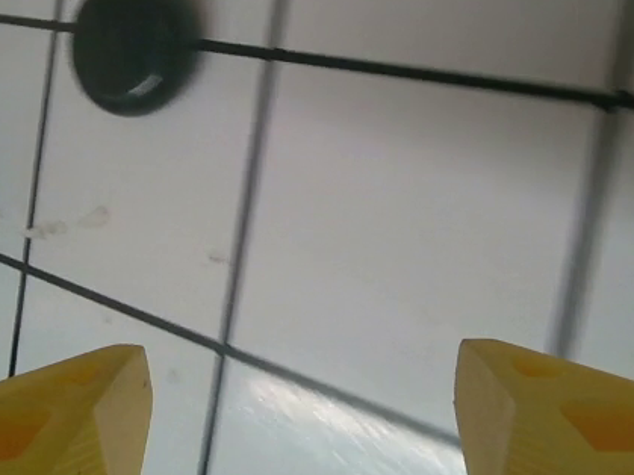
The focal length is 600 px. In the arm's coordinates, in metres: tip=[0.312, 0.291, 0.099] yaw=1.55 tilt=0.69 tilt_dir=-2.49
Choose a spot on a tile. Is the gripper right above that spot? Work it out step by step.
Tile: pixel (418, 203)
Spot straight below the gripper: (440, 287)
Error right in the image ≈ -0.005 m
Error up in the image ≈ 0.024 m
Image right, in the arm's axes = (cos(yaw), sin(yaw)) = (cos(1.55), sin(1.55)) = (0.021, 1.000)
Image up, in the arm's axes = (-sin(yaw), cos(yaw)) = (-1.000, 0.021)
Move = error right · image right + error up · image up = -0.005 · (0.021, 1.000) + 0.024 · (-1.000, 0.021) = (-0.024, -0.004) m
Goal = tip + move = (0.312, 0.291) + (-0.024, -0.004) = (0.288, 0.287) m
Distance to move = √((-0.024)² + (-0.004)²) = 0.024 m
Lined up (within 0.02 m)? 0.024 ≥ 0.02, so no
